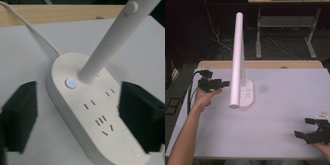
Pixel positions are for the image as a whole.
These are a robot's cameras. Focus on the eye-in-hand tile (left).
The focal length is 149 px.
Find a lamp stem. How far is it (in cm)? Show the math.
Pixel: (112, 41)
Edge pixels: (108, 29), (124, 42)
Size in the image = √((124 - 108)² + (42 - 29)²) = 21 px
True size ≈ 2.0 cm
Distance = focal length × true size / size in the image = 149 × 2.0 / 21 = 14.2 cm
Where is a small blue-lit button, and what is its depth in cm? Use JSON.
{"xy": [69, 83], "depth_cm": 19.7}
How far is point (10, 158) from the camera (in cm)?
15.4
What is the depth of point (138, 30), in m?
0.450
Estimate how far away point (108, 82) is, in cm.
22.6
